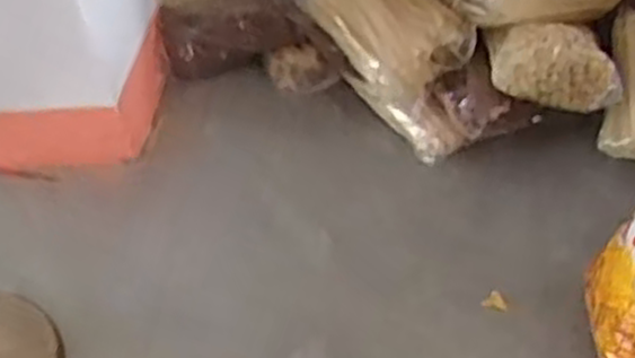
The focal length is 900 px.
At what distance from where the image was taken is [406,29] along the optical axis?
6.002 feet

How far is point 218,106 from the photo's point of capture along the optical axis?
207.0 cm

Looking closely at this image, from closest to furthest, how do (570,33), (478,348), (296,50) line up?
(478,348) → (570,33) → (296,50)

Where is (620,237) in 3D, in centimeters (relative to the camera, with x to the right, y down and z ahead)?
(49.4, 9.5, 143.8)

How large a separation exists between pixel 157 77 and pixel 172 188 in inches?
13.34

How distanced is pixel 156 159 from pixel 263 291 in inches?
16.76

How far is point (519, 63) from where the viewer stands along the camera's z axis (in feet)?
5.538

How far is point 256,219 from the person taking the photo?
5.891ft

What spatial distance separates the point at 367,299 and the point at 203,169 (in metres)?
0.437

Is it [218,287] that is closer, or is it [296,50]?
[218,287]

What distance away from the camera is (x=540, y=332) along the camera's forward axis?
1573 millimetres

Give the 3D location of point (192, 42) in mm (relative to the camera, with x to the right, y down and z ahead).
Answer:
(-291, -318, 2115)

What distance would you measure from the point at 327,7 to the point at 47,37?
0.576 metres

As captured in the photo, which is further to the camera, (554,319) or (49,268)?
(49,268)

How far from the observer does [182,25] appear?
208.3cm

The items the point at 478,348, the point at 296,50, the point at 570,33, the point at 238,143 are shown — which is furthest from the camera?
the point at 296,50

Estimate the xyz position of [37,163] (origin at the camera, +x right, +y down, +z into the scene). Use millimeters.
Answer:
(-656, -37, 2154)

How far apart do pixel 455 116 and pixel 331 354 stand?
549 mm

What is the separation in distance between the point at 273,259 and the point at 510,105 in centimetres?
55.6

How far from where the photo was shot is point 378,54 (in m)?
1.841

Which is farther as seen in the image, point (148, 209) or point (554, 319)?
point (148, 209)

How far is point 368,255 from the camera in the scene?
180.8 centimetres

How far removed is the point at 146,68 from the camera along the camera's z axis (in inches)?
80.31
